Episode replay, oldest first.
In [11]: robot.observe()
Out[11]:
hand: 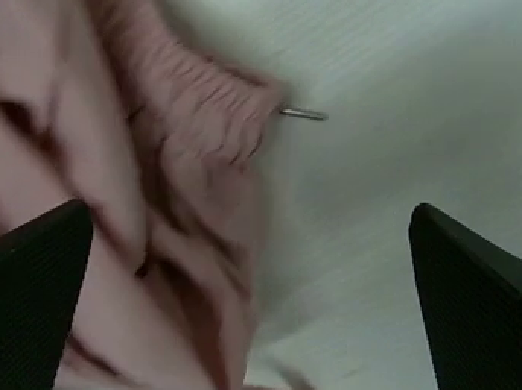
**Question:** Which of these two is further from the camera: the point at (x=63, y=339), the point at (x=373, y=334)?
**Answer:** The point at (x=373, y=334).

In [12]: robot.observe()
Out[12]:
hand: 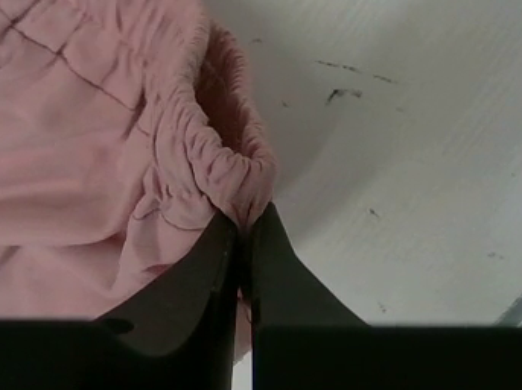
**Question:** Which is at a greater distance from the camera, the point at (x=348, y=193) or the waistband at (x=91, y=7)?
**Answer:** The point at (x=348, y=193).

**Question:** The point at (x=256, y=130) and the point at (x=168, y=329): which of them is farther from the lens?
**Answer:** The point at (x=256, y=130).

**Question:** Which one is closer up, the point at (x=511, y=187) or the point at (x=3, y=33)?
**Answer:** The point at (x=3, y=33).

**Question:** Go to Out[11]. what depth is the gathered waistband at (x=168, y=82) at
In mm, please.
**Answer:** 193 millimetres.

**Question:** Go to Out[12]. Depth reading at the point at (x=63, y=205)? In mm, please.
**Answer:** 227 millimetres.

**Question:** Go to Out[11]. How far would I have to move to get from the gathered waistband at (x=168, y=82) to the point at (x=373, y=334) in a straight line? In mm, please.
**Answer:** 133 millimetres.

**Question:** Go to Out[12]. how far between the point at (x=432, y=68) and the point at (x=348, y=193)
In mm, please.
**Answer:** 62 millimetres.

